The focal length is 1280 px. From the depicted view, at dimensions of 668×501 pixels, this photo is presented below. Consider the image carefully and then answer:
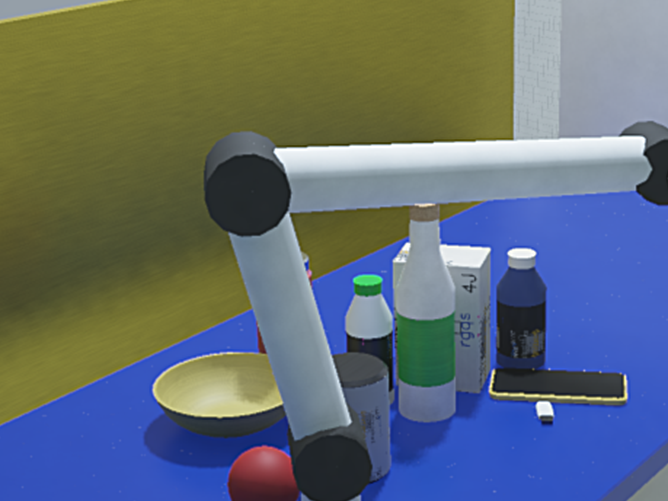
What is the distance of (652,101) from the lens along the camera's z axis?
82.78 inches

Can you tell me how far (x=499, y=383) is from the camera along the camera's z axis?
4.577ft

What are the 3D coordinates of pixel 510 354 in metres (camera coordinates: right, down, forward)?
(0.198, 0.117, 1.442)

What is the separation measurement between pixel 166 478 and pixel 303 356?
0.317 metres

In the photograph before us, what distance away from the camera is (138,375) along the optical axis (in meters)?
1.473

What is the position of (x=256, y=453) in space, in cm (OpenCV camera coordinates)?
(-6.9, 18.2, 114.2)

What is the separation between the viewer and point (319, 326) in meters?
1.002

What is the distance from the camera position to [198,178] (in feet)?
5.571

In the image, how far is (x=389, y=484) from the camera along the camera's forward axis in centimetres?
121.4

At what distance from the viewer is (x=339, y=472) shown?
40.04 inches

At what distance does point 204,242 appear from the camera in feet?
5.671

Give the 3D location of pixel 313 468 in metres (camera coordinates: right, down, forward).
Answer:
(-0.016, 0.173, 1.013)

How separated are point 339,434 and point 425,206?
13.27 inches

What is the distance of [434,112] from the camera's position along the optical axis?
2104 millimetres

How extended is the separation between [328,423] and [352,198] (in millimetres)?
179
